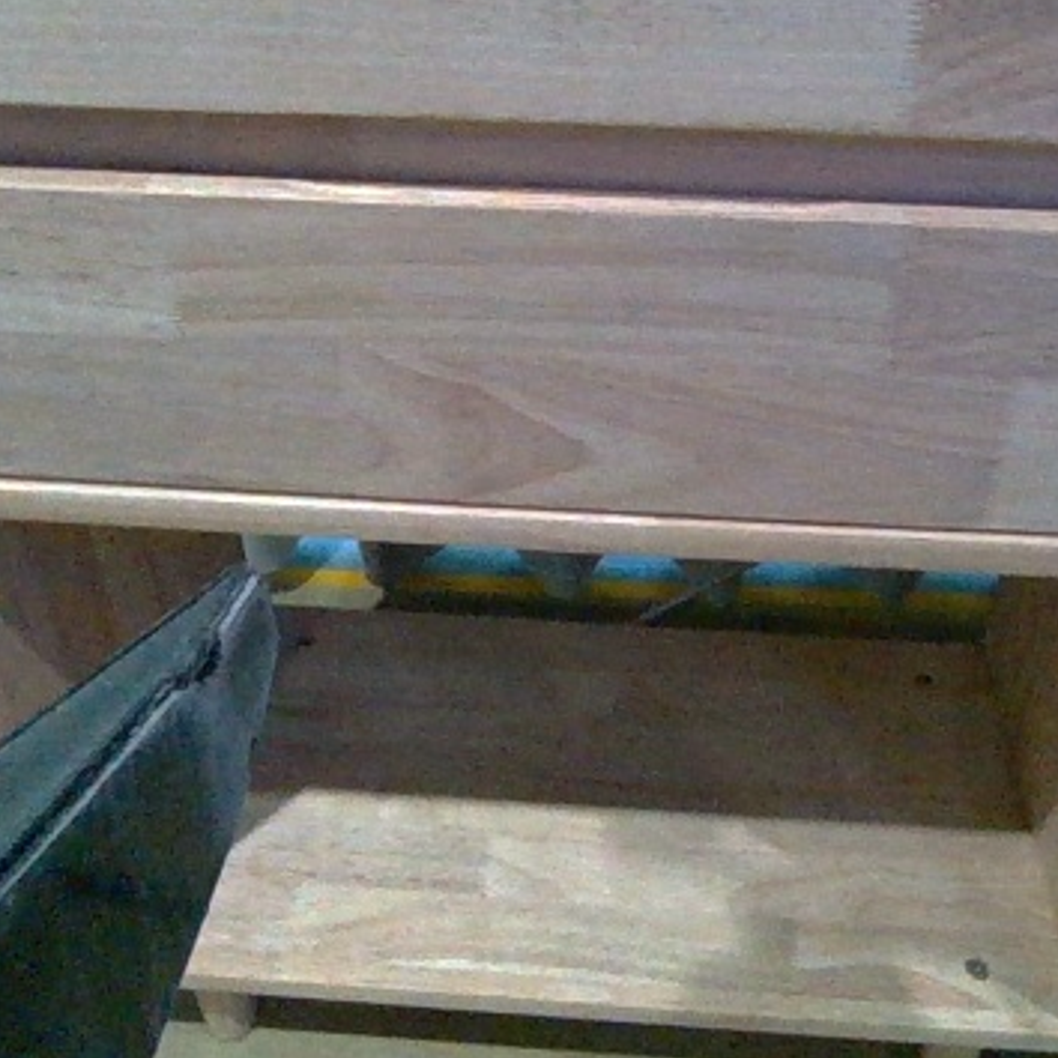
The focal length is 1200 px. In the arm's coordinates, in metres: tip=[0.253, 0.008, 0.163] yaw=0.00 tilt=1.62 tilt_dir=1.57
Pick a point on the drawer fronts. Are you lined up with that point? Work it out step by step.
Drawer fronts: pixel (584, 357)
Going straight down, the gripper lands: below the image
Offset right in the image ≈ -0.024 m
Offset up in the image ≈ 0.296 m
Image right, in the arm's axes = (cos(yaw), sin(yaw)) = (cos(0.00), sin(0.00)) = (1.000, 0.000)
Image up, in the arm's axes = (-sin(yaw), cos(yaw)) = (0.000, 1.000)
Move = offset right · image right + offset up · image up = -0.024 · (1.000, 0.000) + 0.296 · (0.000, 1.000) = (-0.024, 0.296) m
Target = tip + move = (0.253, 0.008) + (-0.024, 0.296) = (0.229, 0.304) m
Length of the move = √((-0.024)² + 0.296²) = 0.297 m
Lined up (within 0.02 m)? 0.297 ≥ 0.02, so no
